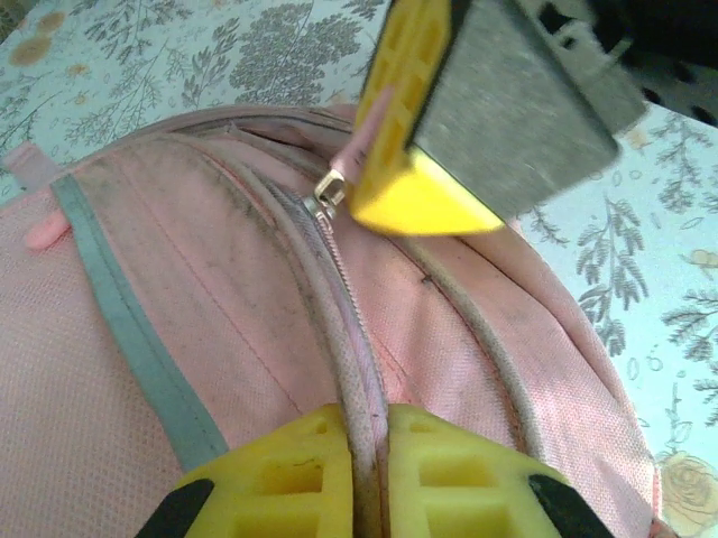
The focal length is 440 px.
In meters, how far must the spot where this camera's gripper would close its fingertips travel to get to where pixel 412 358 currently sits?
0.030

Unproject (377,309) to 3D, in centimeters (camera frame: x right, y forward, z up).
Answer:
(0.4, 12.6, -1.2)

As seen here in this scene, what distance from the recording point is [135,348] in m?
0.127

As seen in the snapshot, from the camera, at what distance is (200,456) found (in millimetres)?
112

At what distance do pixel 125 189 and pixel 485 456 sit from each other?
0.152 m

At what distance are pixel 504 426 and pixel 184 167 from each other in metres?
0.133

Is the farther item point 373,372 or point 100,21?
point 100,21

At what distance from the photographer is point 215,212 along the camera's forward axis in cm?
14.1

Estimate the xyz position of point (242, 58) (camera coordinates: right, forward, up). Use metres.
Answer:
(-0.100, 0.360, 0.175)

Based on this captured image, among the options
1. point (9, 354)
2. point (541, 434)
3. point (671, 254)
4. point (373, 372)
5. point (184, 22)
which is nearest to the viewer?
point (373, 372)

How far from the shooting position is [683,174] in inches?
10.19

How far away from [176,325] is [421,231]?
76 millimetres

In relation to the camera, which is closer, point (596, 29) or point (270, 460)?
point (270, 460)

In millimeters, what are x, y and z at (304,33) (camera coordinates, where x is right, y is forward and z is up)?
(-49, 364, 199)

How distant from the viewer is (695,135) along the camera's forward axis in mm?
270

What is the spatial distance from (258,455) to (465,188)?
73mm

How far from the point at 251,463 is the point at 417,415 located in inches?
1.27

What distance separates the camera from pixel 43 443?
12.2 cm

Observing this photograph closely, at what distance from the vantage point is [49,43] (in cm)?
40.8

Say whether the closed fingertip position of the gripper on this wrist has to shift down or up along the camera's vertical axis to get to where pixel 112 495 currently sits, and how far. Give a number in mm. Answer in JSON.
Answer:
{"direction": "down", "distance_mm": 25}

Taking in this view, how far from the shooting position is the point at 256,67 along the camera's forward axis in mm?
353

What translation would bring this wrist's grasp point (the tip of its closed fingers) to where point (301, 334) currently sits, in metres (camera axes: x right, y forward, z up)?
(-0.018, 0.022, 0.017)

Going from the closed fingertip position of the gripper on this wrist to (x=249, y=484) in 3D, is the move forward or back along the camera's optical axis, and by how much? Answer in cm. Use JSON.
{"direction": "back", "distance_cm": 3.0}

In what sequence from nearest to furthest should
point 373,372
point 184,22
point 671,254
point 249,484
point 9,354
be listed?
point 249,484, point 373,372, point 9,354, point 671,254, point 184,22

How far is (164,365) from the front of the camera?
0.123 metres

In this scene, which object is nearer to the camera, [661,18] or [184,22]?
[661,18]

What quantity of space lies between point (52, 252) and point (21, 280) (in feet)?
0.043
